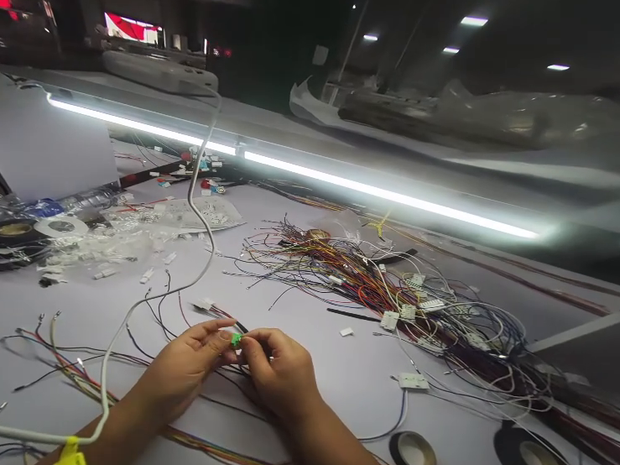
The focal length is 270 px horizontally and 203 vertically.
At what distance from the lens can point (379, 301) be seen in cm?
50.5

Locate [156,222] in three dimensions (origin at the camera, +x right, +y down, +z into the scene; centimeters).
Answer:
(-31.1, -2.7, 49.6)

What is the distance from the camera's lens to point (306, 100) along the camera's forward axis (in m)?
0.29

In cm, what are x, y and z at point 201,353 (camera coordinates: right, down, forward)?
(-11.7, 17.2, 26.7)

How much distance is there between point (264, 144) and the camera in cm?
26.9

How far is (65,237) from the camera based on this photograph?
1.324 ft

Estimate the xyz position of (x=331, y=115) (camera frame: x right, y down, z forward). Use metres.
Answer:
(0.020, -0.157, 0.279)

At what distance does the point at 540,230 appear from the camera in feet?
0.83

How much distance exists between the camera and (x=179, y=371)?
0.25 metres

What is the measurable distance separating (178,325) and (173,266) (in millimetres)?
153

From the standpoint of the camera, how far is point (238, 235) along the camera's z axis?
1.963 ft

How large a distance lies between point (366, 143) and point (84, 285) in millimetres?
487

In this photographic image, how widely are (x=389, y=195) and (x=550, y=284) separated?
744 millimetres

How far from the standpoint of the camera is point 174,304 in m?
0.39

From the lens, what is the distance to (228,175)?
0.85m

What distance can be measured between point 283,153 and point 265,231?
1.308 ft

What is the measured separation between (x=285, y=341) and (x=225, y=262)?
273 mm

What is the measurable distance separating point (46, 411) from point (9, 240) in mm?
340
